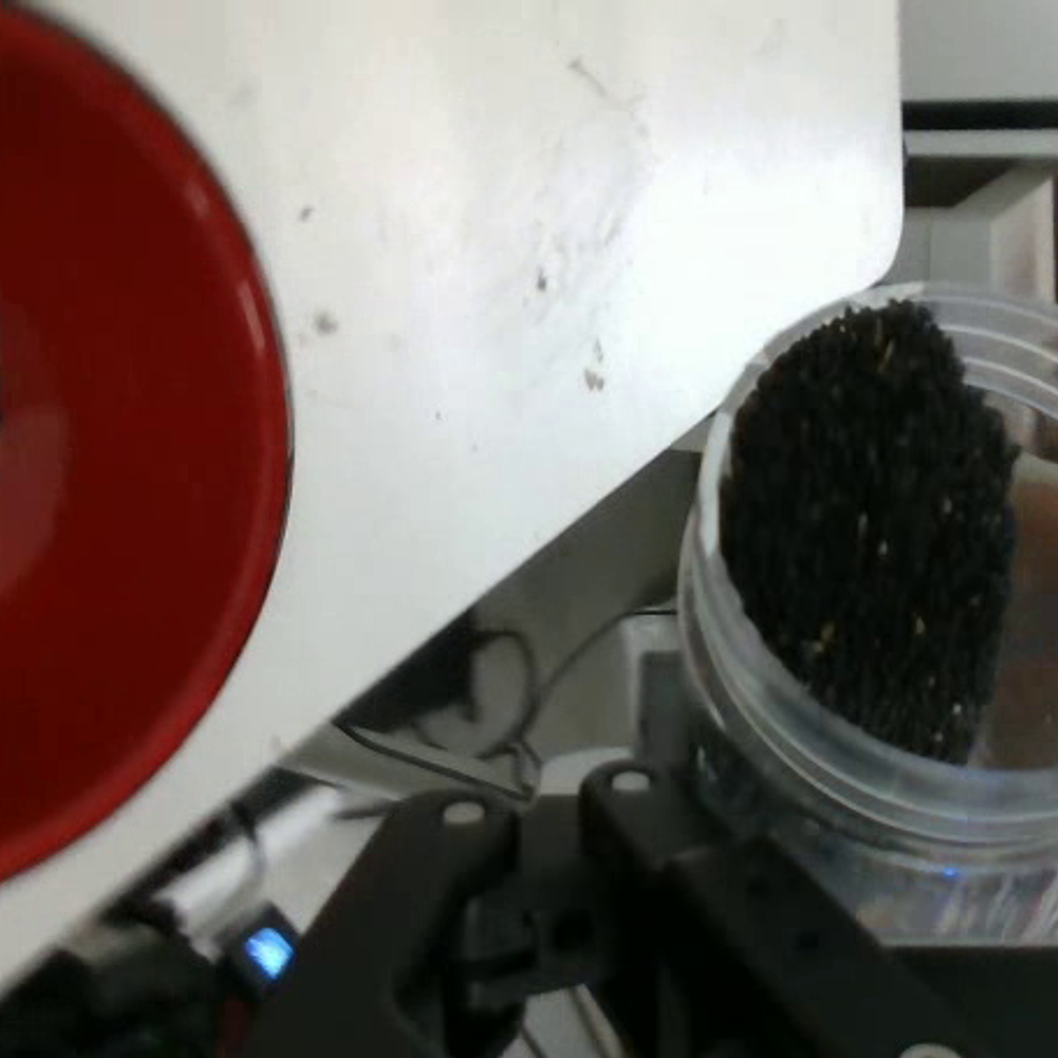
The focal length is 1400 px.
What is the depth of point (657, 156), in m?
0.512
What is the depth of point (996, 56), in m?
0.868
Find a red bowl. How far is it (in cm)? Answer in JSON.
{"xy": [149, 532], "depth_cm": 30.2}
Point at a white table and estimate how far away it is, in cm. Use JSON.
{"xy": [578, 256], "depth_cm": 48.0}
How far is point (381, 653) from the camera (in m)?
0.423
